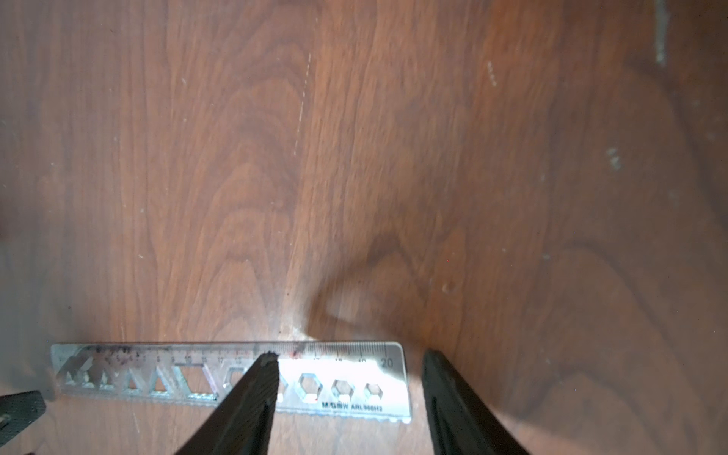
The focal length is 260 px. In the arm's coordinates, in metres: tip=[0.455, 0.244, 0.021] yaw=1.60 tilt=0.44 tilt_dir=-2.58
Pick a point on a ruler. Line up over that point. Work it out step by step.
Ruler: pixel (347, 380)
Where the gripper would land: (360, 357)
Error right in the image ≈ -0.005 m
Error up in the image ≈ -0.010 m
Image right, in the arm's axes = (cos(yaw), sin(yaw)) = (cos(1.60), sin(1.60)) = (-0.029, 1.000)
Image up, in the arm's axes = (-sin(yaw), cos(yaw)) = (-1.000, -0.029)
Move = error right × image right + error up × image up = -0.005 × (-0.029, 1.000) + (-0.010) × (-1.000, -0.029) = (0.010, -0.005) m
New position = tip + move = (0.455, 0.244) + (0.010, -0.005) = (0.465, 0.239) m
Distance to move = √(0.010² + (-0.005)²) = 0.011 m
Lined up already (within 0.02 m)? 0.011 < 0.02, so yes
